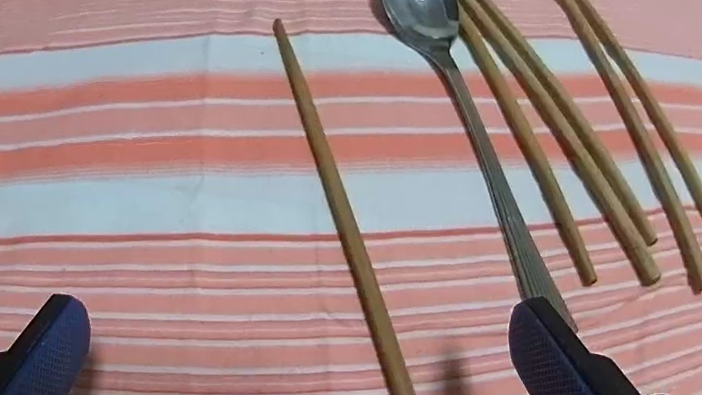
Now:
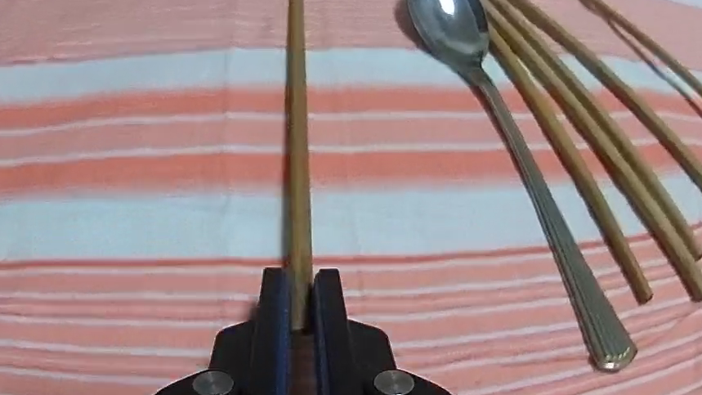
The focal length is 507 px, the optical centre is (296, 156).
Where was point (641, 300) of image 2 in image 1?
[586, 282]
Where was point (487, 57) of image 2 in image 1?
[456, 42]
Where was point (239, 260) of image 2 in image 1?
[210, 235]
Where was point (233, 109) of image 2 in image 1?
[211, 95]
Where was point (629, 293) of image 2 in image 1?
[574, 274]
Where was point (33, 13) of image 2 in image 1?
[30, 3]
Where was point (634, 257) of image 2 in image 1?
[582, 240]
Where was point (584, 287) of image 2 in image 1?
[530, 267]
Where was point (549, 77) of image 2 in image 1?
[516, 62]
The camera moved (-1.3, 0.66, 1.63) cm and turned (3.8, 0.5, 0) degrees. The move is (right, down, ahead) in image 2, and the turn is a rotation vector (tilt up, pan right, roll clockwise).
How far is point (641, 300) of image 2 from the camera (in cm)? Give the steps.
In image 1: (586, 282)
Lens distortion: too large to triangulate
Depth by eye: about 13.2 cm
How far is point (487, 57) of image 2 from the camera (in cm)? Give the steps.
In image 1: (456, 42)
Lens distortion: too large to triangulate
Depth by eye: about 22.1 cm
